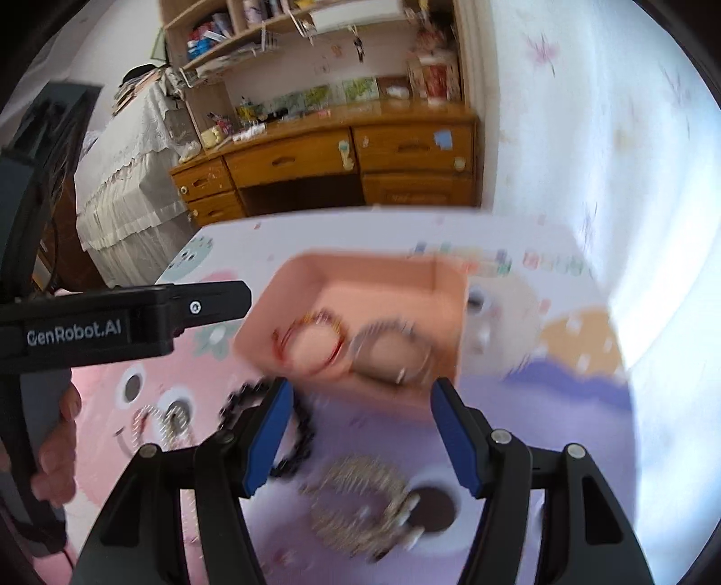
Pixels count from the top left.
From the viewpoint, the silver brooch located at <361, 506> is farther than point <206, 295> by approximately 0.051 m.
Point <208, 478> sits 0.051 m from the camera.
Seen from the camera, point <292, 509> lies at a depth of 0.160 m.
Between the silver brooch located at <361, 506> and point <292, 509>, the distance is 0.052 m.
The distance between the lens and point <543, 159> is 0.301 m.
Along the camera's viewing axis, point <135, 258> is 1.213 m out.
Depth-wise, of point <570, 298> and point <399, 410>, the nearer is point <399, 410>.
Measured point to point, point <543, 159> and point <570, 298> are 0.230 m apart.
